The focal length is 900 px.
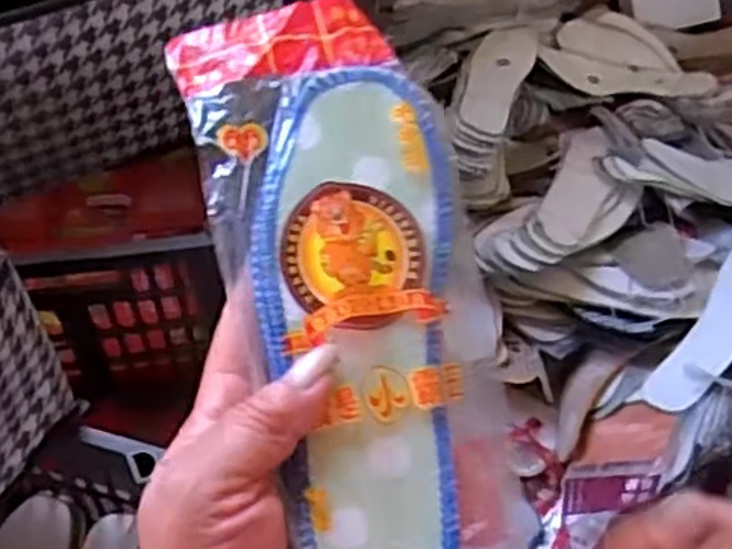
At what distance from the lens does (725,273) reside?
913 millimetres

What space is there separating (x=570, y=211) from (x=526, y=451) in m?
0.257

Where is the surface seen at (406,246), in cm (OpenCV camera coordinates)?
(1.4, -0.9, 29.9)

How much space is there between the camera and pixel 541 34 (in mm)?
1168

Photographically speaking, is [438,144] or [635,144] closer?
[438,144]

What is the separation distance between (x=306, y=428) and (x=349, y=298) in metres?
0.046

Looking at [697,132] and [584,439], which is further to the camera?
[697,132]

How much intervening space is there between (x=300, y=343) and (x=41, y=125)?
1.807ft

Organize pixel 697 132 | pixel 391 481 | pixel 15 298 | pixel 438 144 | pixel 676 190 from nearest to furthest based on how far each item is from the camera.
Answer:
pixel 391 481
pixel 438 144
pixel 15 298
pixel 676 190
pixel 697 132

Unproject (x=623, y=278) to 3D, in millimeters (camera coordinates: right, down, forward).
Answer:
(268, 4, 944)

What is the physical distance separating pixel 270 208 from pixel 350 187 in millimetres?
28

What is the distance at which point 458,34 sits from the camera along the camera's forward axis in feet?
3.568

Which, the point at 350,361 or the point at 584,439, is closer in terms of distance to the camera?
the point at 350,361

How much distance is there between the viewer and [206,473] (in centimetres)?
25.2

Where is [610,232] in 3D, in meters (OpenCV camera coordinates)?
(0.262, -0.044, 0.974)

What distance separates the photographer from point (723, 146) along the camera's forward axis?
1.113 m

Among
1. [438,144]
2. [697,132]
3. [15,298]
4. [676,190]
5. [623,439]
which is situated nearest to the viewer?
[438,144]

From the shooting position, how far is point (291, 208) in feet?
0.978

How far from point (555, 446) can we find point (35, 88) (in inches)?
23.66

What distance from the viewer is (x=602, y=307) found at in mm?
930

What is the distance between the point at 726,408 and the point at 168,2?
619 mm

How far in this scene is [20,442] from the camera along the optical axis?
2.009 ft

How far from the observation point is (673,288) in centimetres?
92.0
